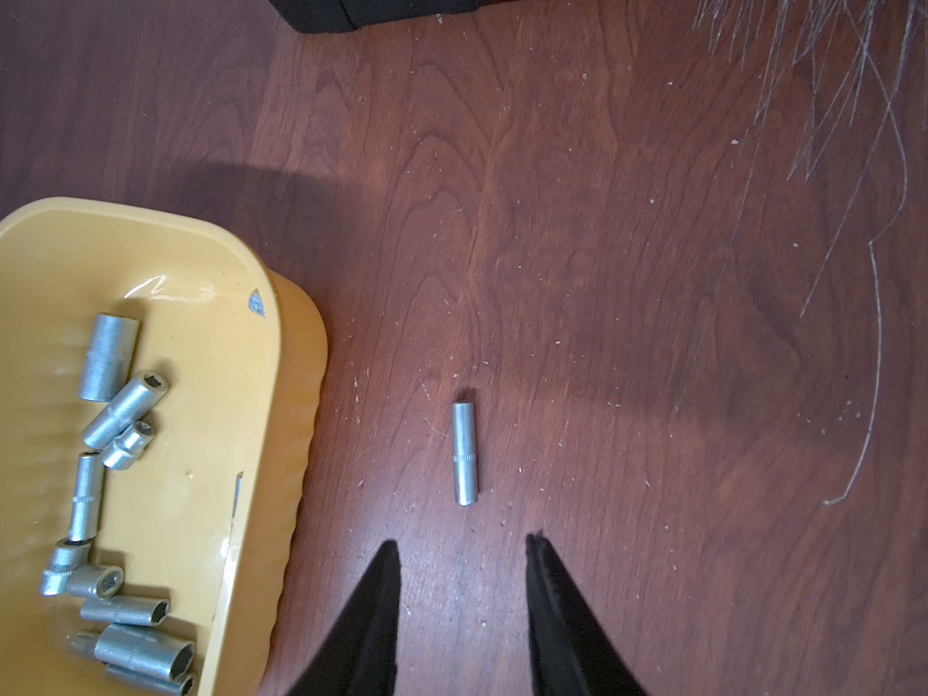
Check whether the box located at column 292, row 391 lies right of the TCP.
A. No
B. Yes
A
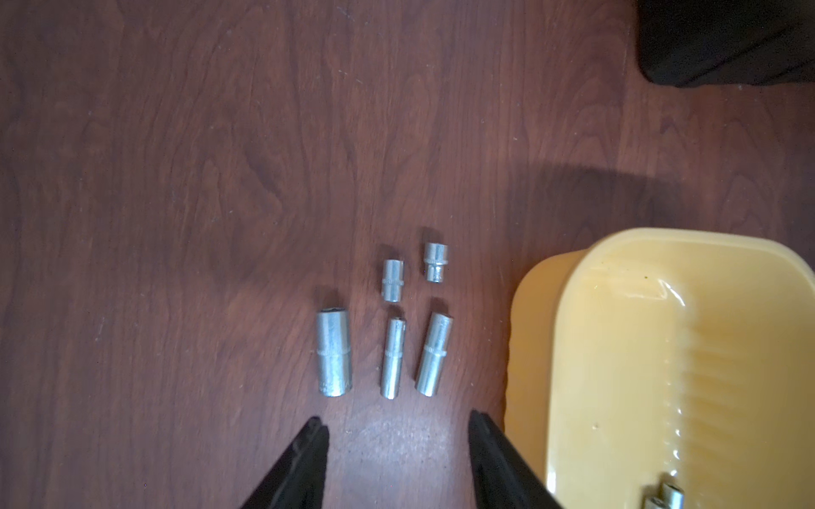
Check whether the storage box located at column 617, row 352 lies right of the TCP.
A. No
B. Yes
B
